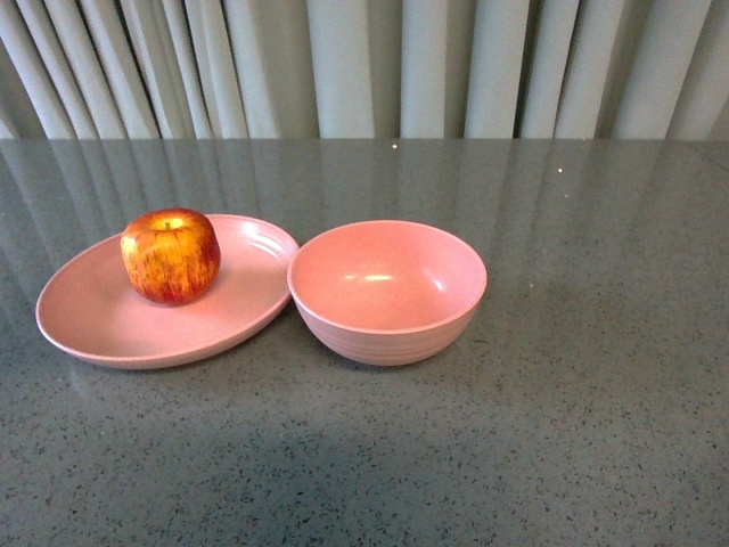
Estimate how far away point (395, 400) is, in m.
0.282
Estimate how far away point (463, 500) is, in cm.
22.9
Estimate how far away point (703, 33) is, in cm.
62.4
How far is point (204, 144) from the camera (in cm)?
71.0
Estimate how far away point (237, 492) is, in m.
0.231
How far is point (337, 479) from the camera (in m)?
0.238
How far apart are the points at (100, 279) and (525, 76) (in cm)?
64.3
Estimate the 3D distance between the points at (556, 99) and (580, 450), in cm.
56.5
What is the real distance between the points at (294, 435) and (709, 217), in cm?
51.0
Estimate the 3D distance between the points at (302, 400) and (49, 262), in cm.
30.2
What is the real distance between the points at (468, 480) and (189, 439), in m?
0.160
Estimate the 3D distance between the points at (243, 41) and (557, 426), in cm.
62.0
